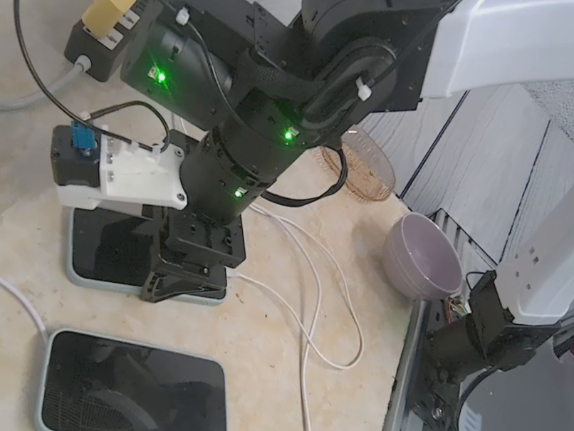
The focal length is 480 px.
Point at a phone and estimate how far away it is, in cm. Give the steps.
Position in the image: (125, 392)
Edge pixels: (42, 379), (227, 410)
Apparent size = sqrt((227 - 42)^2 + (410 - 379)^2) = 188 px
Actual size: about 14.5 cm
Distance from the camera = focal length * actual size / apparent size = 480 * 14.5 / 188 = 37.0 cm
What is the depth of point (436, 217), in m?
0.751
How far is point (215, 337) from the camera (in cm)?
43.0
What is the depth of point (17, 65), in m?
0.446
